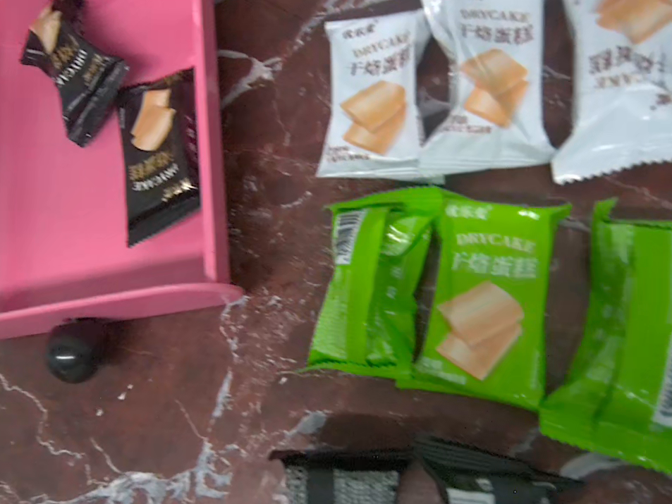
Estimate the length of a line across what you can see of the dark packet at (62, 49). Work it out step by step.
Real size: about 6.6 cm
Edges: (39, 14), (106, 114)
Size in the image = sqrt((106 - 39)^2 + (114 - 14)^2) = 120 px
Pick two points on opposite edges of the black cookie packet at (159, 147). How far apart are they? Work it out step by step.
Real size: about 7.4 cm
Edges: (154, 81), (167, 227)
Size in the image = sqrt((167 - 154)^2 + (227 - 81)^2) = 147 px
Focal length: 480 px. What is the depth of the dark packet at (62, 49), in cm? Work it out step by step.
Depth = focal length * real size / size in the image = 480 * 6.6 / 120 = 26.4 cm
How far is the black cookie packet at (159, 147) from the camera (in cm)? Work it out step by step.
Depth = focal length * real size / size in the image = 480 * 7.4 / 147 = 24.2 cm
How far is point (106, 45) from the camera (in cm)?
28.5
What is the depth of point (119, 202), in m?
0.259
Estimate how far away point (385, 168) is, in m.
0.202
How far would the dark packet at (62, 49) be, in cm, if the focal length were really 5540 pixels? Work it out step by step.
Depth = focal length * real size / size in the image = 5540 * 6.6 / 120 = 304.7 cm
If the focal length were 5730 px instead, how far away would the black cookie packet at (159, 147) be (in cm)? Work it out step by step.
Depth = focal length * real size / size in the image = 5730 * 7.4 / 147 = 288.4 cm
